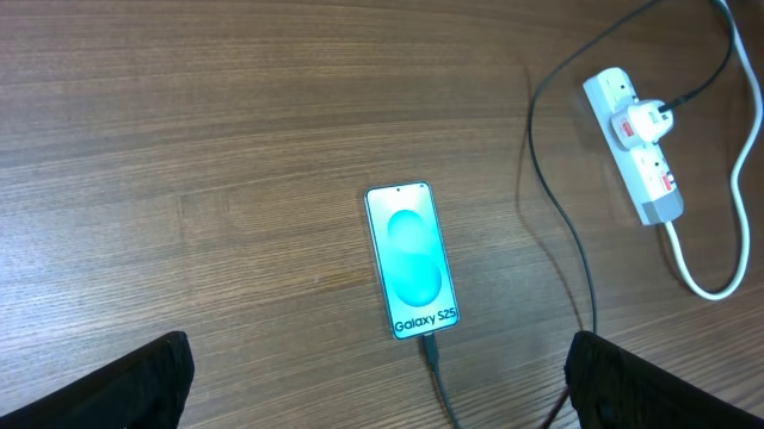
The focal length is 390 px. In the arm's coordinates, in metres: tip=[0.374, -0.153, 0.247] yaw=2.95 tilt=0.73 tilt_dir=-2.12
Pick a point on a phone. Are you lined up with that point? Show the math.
Phone: pixel (410, 249)
Spot straight below the gripper: (290, 315)
Offset right in the image ≈ 0.110 m
Offset up in the image ≈ 0.063 m
Image right, in the arm's axes = (cos(yaw), sin(yaw)) = (cos(2.95), sin(2.95)) = (-0.982, 0.190)
Image up, in the arm's axes = (-sin(yaw), cos(yaw)) = (-0.190, -0.982)
Move = offset right × image right + offset up × image up = 0.110 × (-0.982, 0.190) + 0.063 × (-0.190, -0.982) = (-0.120, -0.041) m
Target = tip + move = (0.374, -0.153) + (-0.120, -0.041) = (0.254, -0.194) m
Length of the move = √((-0.120)² + (-0.041)²) = 0.127 m
Lined up (within 0.02 m)? 0.127 ≥ 0.02, so no
